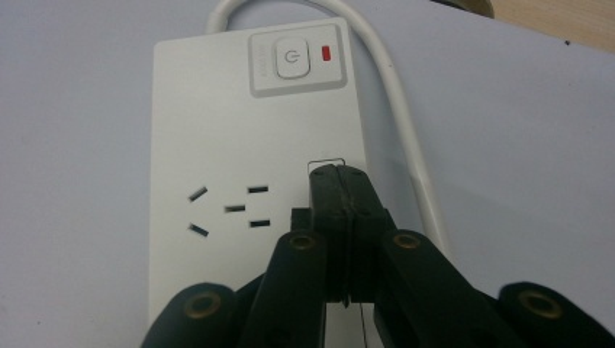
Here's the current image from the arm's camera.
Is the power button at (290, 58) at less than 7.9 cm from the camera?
No

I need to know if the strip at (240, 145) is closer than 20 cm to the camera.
Yes

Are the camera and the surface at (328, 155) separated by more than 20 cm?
No

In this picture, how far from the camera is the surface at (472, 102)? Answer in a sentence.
That's 14.2 cm.

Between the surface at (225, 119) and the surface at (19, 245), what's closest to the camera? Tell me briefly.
Should be the surface at (225, 119).

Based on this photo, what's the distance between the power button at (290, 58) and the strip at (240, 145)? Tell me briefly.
~4.1 cm

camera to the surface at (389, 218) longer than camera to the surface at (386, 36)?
No

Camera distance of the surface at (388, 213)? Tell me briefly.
7.9 cm from the camera.

